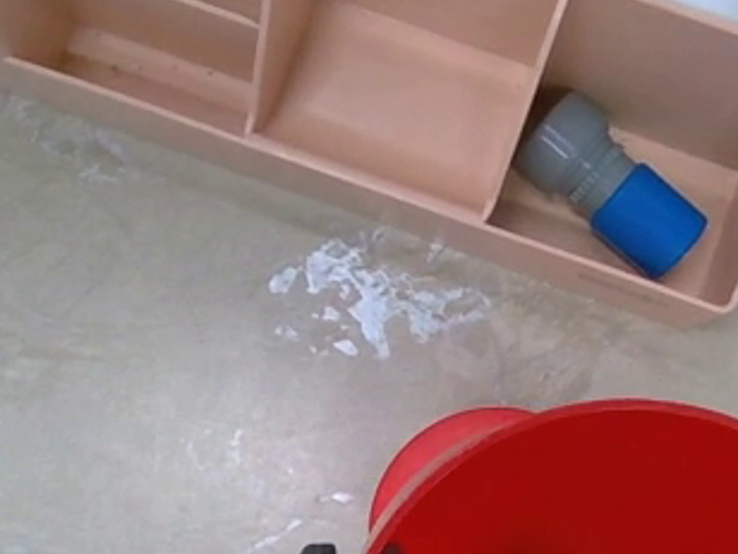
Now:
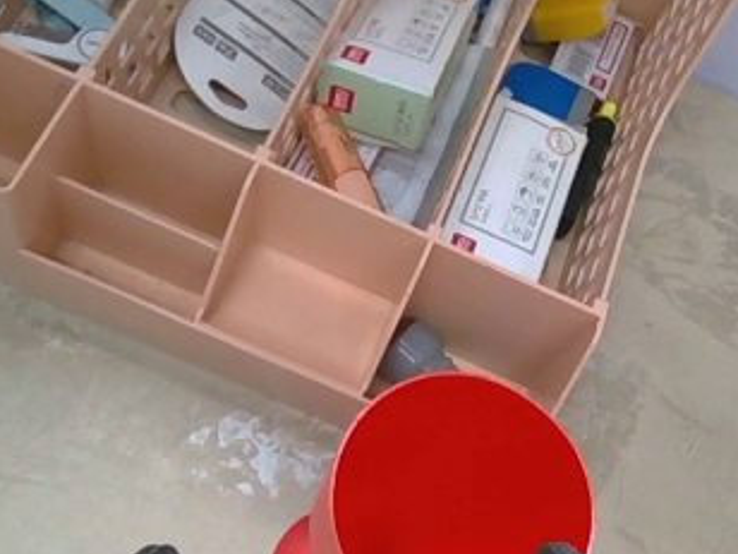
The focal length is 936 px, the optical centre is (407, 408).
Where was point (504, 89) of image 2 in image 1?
out of view
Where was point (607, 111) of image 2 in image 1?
out of view
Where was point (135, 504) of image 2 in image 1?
[209, 378]
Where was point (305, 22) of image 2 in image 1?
out of view
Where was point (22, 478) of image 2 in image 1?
[72, 353]
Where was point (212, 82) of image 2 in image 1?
out of view
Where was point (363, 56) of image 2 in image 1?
out of view
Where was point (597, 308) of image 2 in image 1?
out of view
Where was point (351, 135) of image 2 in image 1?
out of view
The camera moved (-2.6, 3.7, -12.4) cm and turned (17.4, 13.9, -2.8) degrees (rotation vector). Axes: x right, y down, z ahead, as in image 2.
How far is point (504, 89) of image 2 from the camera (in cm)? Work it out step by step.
Same point in image 1: out of view, so can't triangulate
Depth by eye: about 50.8 cm
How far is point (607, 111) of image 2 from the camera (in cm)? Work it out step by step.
Same point in image 1: out of view, so can't triangulate
Depth by eye: about 52.7 cm
